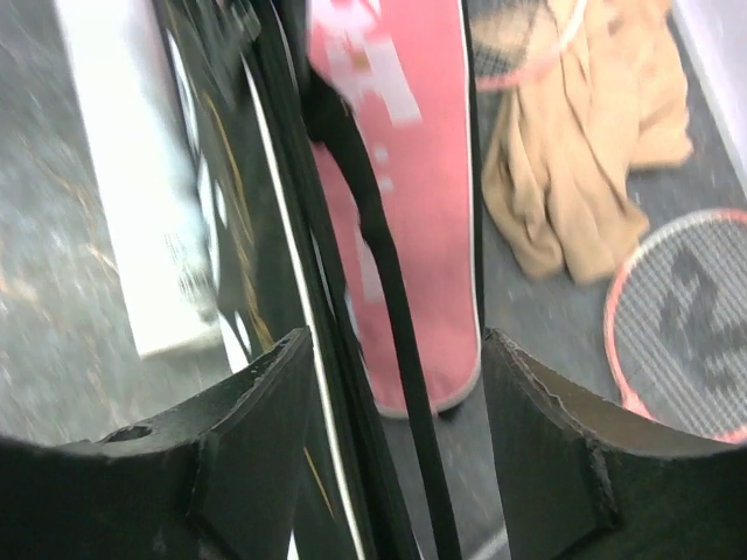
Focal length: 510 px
How far in front of the tool tip does the thin pink racket @ 524,29 sit along the tool axis, ignoring sideways offset (cm)? Round it. Answer: 37
Is the pointing axis of your fingers within 1.7 cm of the black strap @ 332,128? True or false? Answer: false
what's the forward distance to the pink cover @ 386,43 from the fingertips along the approach axis
Report lengths in cm. Round it. Answer: 34
How far forward of the tool tip is the black strap @ 332,128, along the tool axis (cm)? Round it. Answer: 9
Is the thin pink racket @ 524,29 sitting left or right of the fingertips? Answer: right
